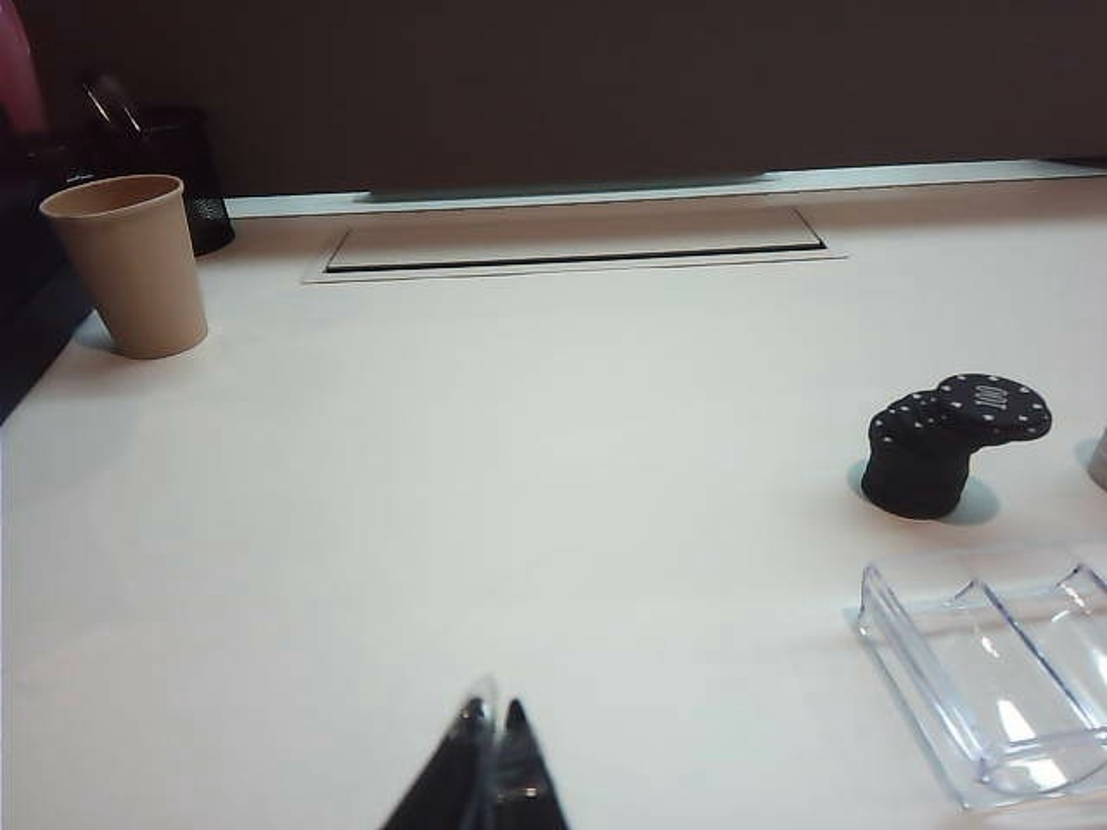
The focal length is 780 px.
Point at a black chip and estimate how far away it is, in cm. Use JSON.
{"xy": [995, 407], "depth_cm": 29.8}
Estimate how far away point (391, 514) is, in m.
0.344
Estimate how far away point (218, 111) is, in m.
0.644
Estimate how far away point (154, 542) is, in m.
0.335
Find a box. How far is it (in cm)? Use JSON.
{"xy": [995, 683], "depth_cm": 25.7}
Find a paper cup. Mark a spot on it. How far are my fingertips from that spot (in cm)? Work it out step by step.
Where the fingertips would meet: pixel (491, 731), depth ≈ 9.5 cm
Paper cup: pixel (130, 263), depth ≈ 44.1 cm
Ahead = object depth − fingertip depth = 44.1 − 9.5 = 34.6 cm
Right of the fingertips ≈ -23.5 cm
Down from the fingertips ≈ -12.4 cm
Straight-line distance = √(ahead² + right² + down²) = √(34.6² + (-23.5)² + (-12.4)²) = 43.6 cm
